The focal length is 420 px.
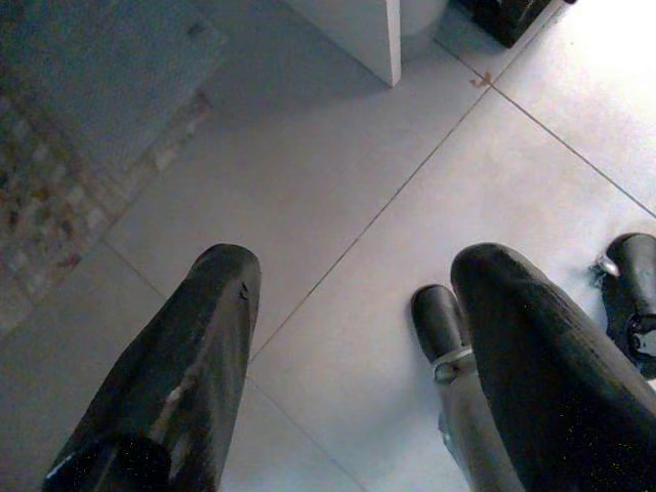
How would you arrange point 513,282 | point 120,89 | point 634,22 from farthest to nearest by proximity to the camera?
point 120,89, point 634,22, point 513,282

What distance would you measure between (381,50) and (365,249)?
27.3 cm

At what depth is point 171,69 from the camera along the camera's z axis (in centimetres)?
67.6

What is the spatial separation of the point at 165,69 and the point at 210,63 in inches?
3.07

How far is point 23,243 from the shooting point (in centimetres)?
75.4

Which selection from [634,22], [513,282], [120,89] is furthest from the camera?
[120,89]

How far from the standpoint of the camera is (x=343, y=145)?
0.635 meters

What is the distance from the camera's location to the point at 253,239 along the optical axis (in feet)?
2.177

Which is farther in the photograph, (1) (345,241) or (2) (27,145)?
(2) (27,145)

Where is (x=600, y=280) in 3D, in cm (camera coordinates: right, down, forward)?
(37.3, 4.9, 57.5)

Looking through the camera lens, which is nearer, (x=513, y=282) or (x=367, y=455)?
(x=513, y=282)

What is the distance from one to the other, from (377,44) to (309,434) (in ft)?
1.832

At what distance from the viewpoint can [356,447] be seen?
24.91 inches

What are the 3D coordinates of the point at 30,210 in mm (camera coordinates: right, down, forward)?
(-534, -61, 742)

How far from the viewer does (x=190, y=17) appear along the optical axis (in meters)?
0.669

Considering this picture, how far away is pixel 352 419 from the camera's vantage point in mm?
633

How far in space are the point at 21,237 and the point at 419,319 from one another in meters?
0.714

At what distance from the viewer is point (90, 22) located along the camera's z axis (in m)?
0.700

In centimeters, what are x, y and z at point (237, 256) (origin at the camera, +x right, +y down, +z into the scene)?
(-2.1, 0.3, 9.5)

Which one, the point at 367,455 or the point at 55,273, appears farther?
the point at 55,273

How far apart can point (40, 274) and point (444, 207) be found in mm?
711

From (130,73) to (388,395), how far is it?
659 mm

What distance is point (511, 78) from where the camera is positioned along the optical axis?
1.959ft
